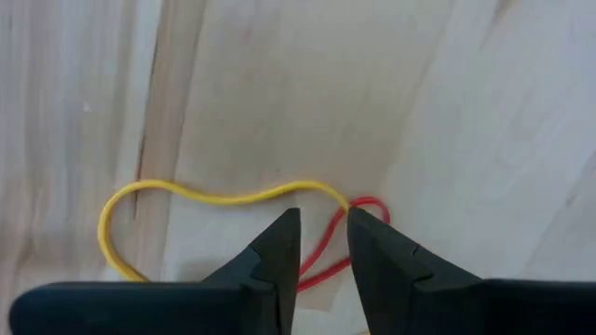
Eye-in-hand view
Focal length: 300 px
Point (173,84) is 0.0 cm above the table.
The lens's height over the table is 10.7 cm.
